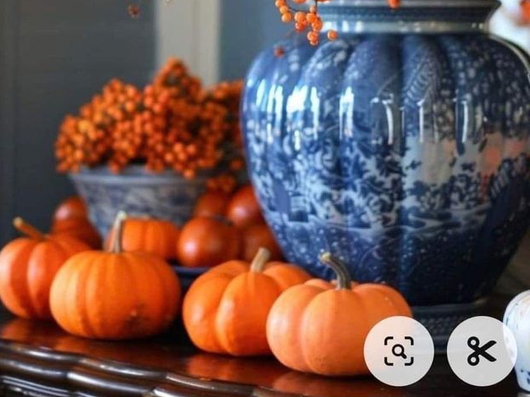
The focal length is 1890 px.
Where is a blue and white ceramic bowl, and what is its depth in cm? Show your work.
Position in the image: (138, 195)
Edge pixels: (77, 191), (200, 195)
Span in pixels = √((200 − 77)² + (195 − 191)²) = 123 px
Physical span ≈ 11.7 cm
Distance = focal length × physical span / span in pixels = 1890 × 11.7 / 123 = 179.8 cm
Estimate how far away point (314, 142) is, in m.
1.50
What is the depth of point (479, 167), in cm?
148.7
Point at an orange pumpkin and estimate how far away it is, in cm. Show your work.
Position in the image: (329, 322)
Edge pixels: (272, 349), (396, 291)
Span in pixels = √((396 − 272)² + (349 − 291)²) = 137 px
Physical span ≈ 10.4 cm
Distance = focal length × physical span / span in pixels = 1890 × 10.4 / 137 = 143.5 cm
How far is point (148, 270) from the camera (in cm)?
157.6
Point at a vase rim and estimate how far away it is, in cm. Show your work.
Position in the image: (407, 14)
Edge pixels: (323, 17), (498, 7)
Span in pixels = √((498 − 323)² + (17 − 7)²) = 175 px
Physical span ≈ 14.1 cm
Distance = focal length × physical span / span in pixels = 1890 × 14.1 / 175 = 152.3 cm
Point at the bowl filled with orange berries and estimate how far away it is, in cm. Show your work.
Position in the image: (151, 146)
Edge pixels: (58, 169), (238, 118)
Span in pixels = √((238 − 58)² + (169 − 118)²) = 187 px
Physical span ≈ 18.0 cm
Distance = focal length × physical span / span in pixels = 1890 × 18.0 / 187 = 181.9 cm
